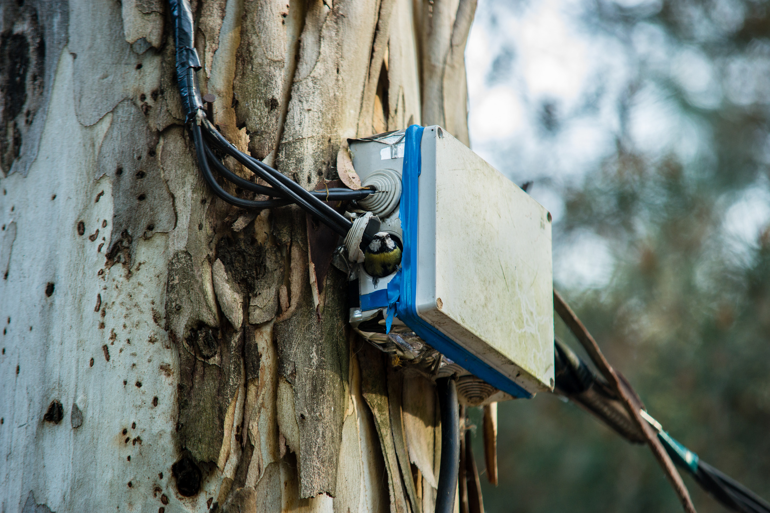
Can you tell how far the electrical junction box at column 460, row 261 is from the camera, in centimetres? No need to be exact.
64 cm or so.
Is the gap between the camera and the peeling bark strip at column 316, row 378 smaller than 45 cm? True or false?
false
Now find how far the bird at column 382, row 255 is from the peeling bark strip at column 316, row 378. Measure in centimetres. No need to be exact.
9 cm
